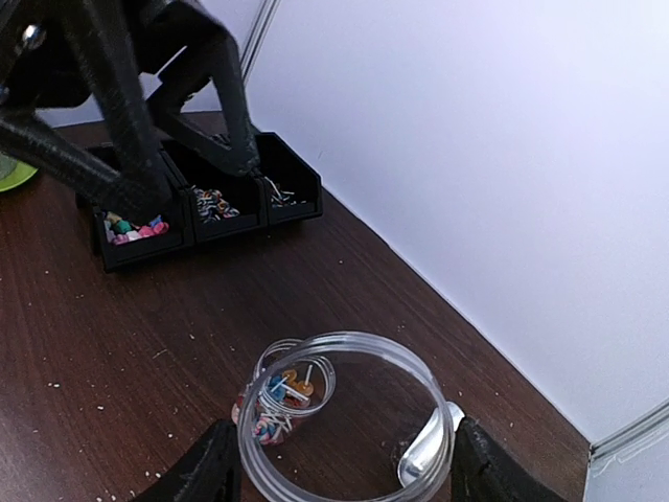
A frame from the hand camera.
Assess if the spot at x=156, y=230 is at a larger distance from the camera than the spot at x=218, y=119.
Nope
What's the distance from my viewpoint to the spot at x=396, y=318, in cm? Round it. Digits only.
54
I'm checking: the spot at x=458, y=98 further than 40cm from the camera?
Yep
Estimate how far the spot at x=458, y=98 lies from the spot at x=396, y=318 in the physical scene. Answer in cm. Round it. Digits only.
38
Find the depth of the spot at x=602, y=134. Answer in cm. Round it. Digits only.
43
Can you tell me which is farther away, the spot at x=38, y=297 or the spot at x=520, y=449?
spot at x=520, y=449
